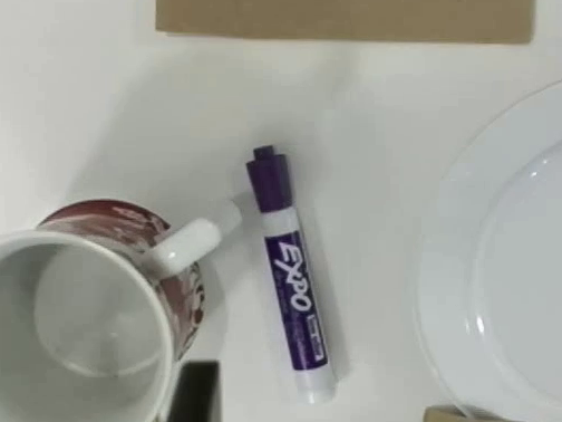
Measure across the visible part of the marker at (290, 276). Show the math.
Physical span ≈ 12.1 cm
Edges: (263, 146), (317, 398)
Apparent span = √((317 - 263)² + (398 - 146)²) = 258 px
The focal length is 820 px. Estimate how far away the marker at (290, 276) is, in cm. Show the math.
Distance from the camera = focal length · physical span / apparent span = 820 · 12.1 / 258 = 38.5 cm
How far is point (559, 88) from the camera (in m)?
0.367
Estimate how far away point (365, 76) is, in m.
0.366
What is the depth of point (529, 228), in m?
0.381
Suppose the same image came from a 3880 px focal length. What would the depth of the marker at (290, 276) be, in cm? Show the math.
Distance from the camera = focal length · physical span / apparent span = 3880 · 12.1 / 258 = 182.0 cm
